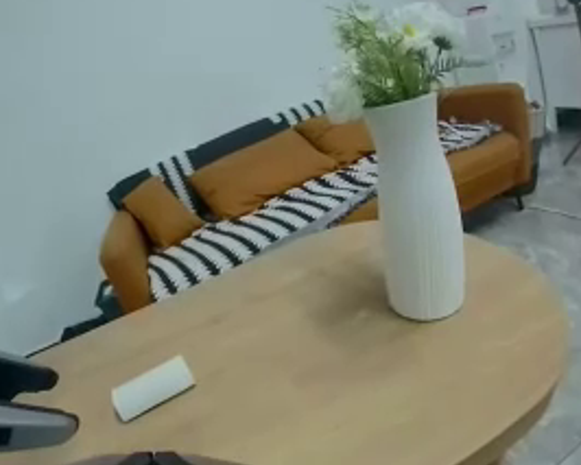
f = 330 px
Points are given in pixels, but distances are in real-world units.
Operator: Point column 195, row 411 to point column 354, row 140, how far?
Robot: 1.277 m
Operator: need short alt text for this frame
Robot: A robot gripper's view of a wooden table with a vase of flowers, with a sofa behind it.
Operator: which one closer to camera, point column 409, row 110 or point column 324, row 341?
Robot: Point column 409, row 110
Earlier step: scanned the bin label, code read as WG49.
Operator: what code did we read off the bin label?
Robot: The bin label code was WG49.
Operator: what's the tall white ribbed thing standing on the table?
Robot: A flower vase
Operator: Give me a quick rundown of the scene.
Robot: A light wooden table with rounded edges fills the foreground, holding a tall white vase of flowers and a small white object lying flat. Behind it, a sofa with cushions and a black-and-white striped cover sits against a pale wall. Dark gripper parts show at the lower left edge.
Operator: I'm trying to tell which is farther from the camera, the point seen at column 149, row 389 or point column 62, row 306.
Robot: Point column 62, row 306
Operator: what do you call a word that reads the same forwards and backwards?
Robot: It's called a palindrome.
